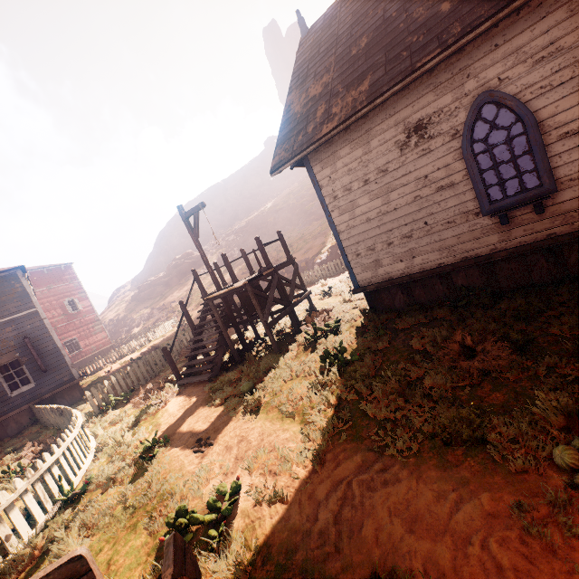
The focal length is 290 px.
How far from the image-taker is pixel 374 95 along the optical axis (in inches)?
239

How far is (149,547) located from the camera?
373 centimetres

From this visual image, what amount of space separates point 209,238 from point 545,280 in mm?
64026

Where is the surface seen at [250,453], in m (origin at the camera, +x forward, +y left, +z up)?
(4.70, 0.64, -2.67)

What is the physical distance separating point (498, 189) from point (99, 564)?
17.8 meters

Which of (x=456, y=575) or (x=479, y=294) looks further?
(x=479, y=294)

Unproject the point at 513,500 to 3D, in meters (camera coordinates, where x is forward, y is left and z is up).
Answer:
(2.39, -1.85, -1.74)

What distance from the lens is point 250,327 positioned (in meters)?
14.5

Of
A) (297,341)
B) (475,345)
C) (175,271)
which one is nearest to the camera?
(475,345)

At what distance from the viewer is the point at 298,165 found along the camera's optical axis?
848 cm

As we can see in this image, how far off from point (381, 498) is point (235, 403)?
13.8 feet

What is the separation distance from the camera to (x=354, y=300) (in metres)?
10.9

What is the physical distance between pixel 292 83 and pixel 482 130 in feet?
30.5

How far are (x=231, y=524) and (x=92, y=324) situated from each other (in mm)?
36024

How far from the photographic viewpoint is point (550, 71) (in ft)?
16.0

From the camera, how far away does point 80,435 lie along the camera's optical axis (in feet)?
23.7

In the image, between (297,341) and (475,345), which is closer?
(475,345)

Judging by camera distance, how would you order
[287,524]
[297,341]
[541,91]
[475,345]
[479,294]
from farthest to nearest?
[297,341] > [479,294] > [541,91] > [475,345] > [287,524]

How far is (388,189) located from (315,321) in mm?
4447

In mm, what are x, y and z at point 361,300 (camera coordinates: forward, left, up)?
(10609, -2636, -414)

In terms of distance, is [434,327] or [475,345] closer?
[475,345]

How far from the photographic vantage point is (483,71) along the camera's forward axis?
536cm

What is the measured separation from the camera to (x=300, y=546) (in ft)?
9.53
